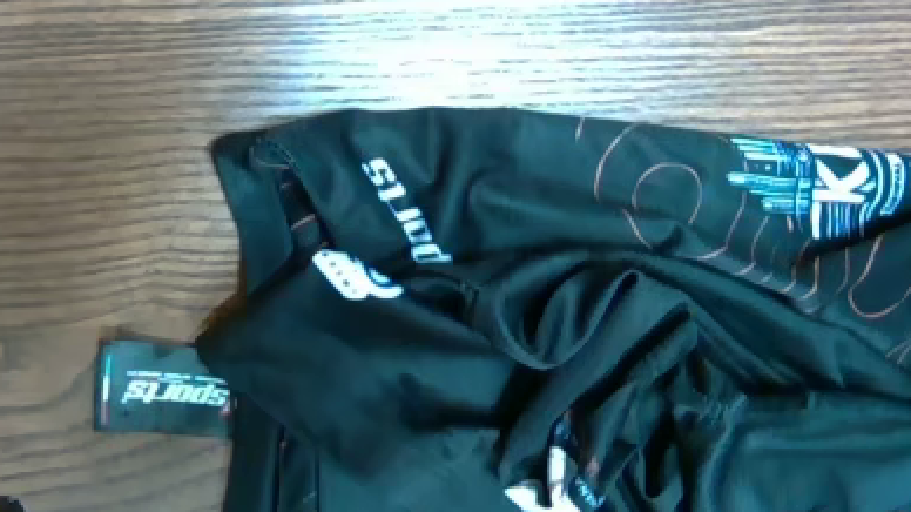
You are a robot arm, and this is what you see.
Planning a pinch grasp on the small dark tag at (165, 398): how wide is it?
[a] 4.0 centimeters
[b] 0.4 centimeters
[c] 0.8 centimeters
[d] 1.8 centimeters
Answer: a
